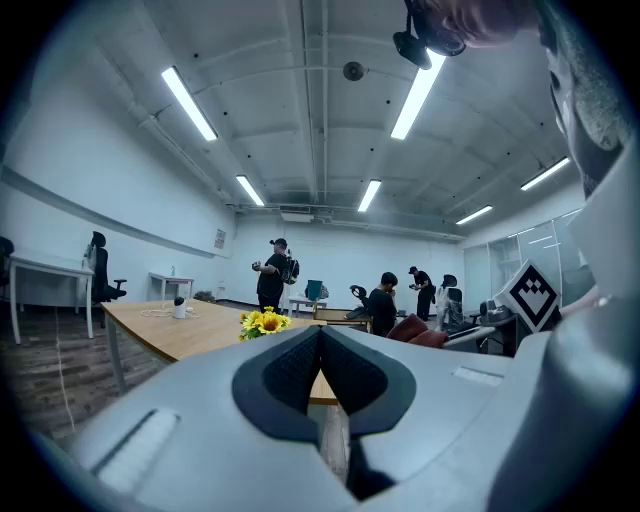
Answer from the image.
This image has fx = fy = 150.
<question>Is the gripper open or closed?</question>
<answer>The gripper looks closed or nearly so, with its fingertips meeting at the far end.</answer>
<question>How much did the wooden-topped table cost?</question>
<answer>Can't tell from the photo.</answer>
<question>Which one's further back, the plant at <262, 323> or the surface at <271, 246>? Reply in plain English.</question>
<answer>That would be the surface at <271, 246>.</answer>
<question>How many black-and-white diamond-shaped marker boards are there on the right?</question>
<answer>Just one.</answer>
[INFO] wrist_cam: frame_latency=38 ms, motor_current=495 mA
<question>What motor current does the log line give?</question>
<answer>The log line gives a motor current of 495 mA.</answer>
